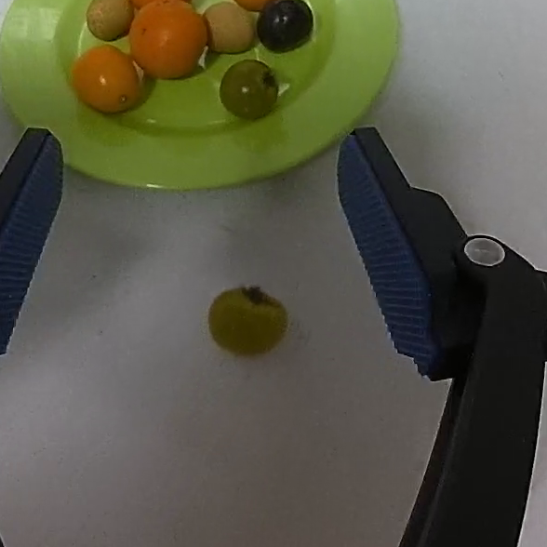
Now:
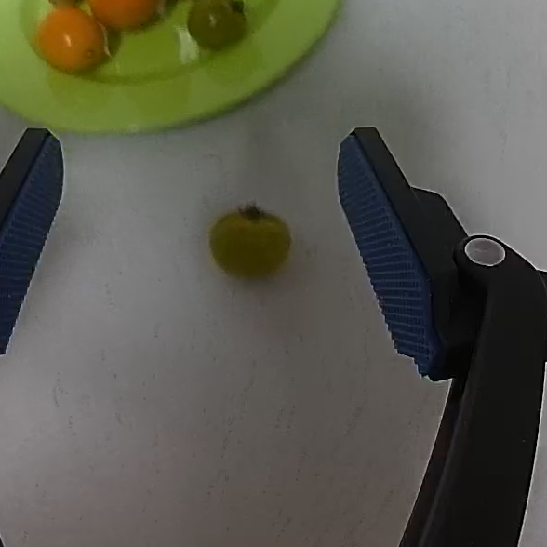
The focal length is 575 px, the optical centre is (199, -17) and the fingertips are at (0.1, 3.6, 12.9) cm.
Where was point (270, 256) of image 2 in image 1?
[265, 338]
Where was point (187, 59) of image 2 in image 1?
[217, 120]
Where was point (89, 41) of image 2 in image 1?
[124, 85]
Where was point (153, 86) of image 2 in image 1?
[180, 142]
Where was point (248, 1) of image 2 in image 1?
[289, 71]
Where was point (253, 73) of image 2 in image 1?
[279, 148]
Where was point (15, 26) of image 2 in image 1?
[52, 48]
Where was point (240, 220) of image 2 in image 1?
[242, 299]
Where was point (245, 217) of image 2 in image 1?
[247, 297]
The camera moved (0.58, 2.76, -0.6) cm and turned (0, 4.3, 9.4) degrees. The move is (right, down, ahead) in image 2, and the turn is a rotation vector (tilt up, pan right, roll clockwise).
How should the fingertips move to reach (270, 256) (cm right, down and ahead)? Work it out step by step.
Match in image 1: (265, 338)
Lens distortion: too large to triangulate
Depth ≈ 18.5 cm
Right of the camera ≈ 2.5 cm
Down from the camera ≈ 9.6 cm
Offset = (right, down, depth) - fingertips = (2.5, 9.6, 18.5) - (0.1, 3.6, 12.9) = (2.4, 6.0, 5.6) cm
Is that point where the fingertips would close? no
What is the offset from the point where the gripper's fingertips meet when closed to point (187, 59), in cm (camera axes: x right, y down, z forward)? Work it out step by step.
Match in image 1: (217, 120)
Lens distortion: small
With the camera's turn undone = (217, 120) rotated by (0, -4.3, -9.4) degrees = (196, 119)
Disparity in y = 119 - 59 = 60 px
Pixels from centre = 119 - (-17) = 136 px
Depth = (focal length × move down - pixels from centre × move ahead) / disparity = (575 × 2.76 - 136 × (-0.6)) / 60 = (1587 - (-81.6)) / 60 = 1668.6 / 60 = 27.8 cm
Right of the camera = (x - centre x) × depth / focal length = (187 - 199) × 27.8 / 575 = -0.6 cm
Down from the camera = (y - centre y) × depth / focal length = (59 - (-17)) × 27.8 / 575 = 3.7 cm
Offset = (right, down, depth) - fingertips = (-0.6, 3.7, 27.8) - (0.1, 3.6, 12.9) = (-0.7, 0.1, 14.9) cm
Is that point where the fingertips would close? no
